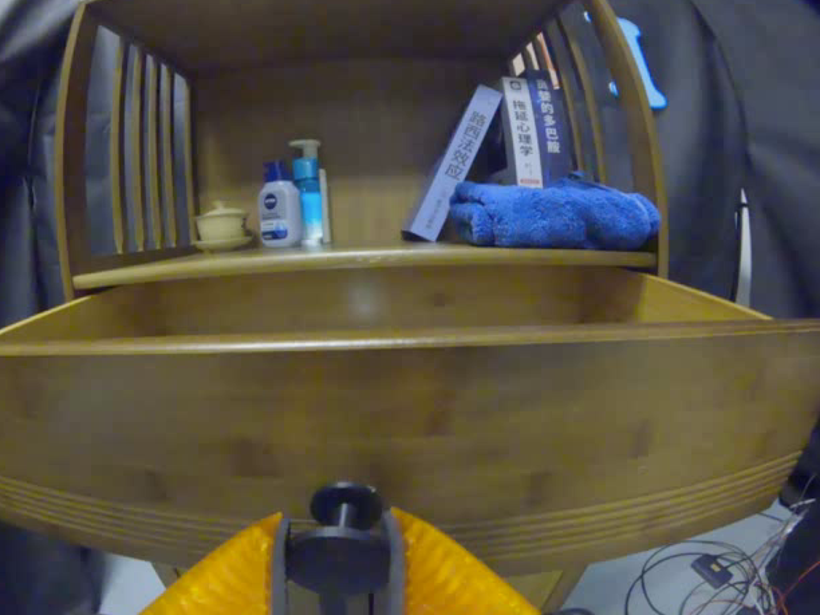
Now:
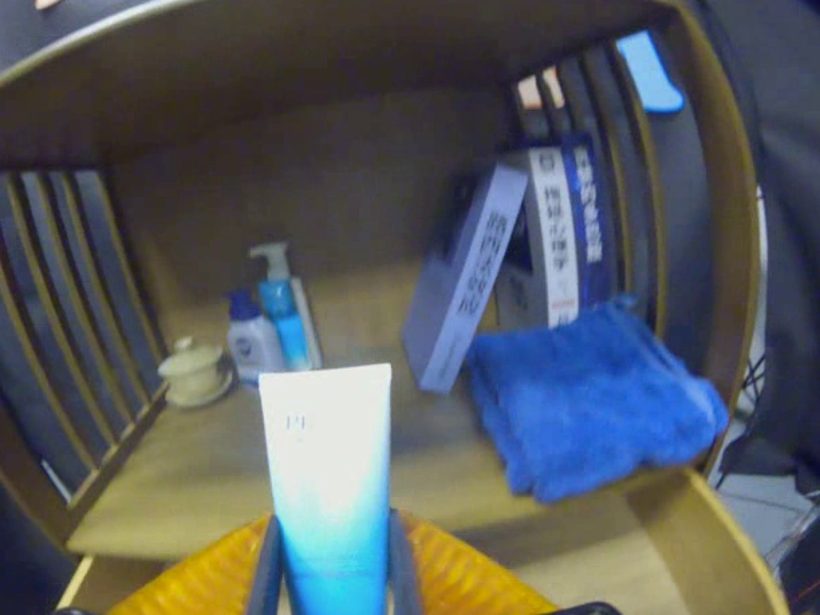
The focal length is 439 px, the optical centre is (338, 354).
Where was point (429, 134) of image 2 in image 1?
[441, 88]
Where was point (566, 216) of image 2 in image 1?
[529, 120]
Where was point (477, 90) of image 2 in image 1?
[482, 63]
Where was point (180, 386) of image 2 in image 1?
[209, 230]
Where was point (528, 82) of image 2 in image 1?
[518, 57]
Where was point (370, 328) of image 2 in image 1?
[376, 222]
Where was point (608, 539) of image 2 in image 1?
hidden
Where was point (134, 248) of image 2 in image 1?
[197, 140]
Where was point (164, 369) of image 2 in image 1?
[197, 218]
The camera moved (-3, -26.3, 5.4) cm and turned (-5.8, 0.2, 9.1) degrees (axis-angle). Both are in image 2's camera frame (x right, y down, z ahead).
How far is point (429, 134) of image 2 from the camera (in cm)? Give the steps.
Match in image 1: (441, 88)
Lens distortion: too large to triangulate
Estimated depth ≈ 46.7 cm
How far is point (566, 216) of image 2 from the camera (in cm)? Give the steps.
Match in image 1: (529, 120)
Lens distortion: too large to triangulate
Estimated depth ≈ 33.8 cm
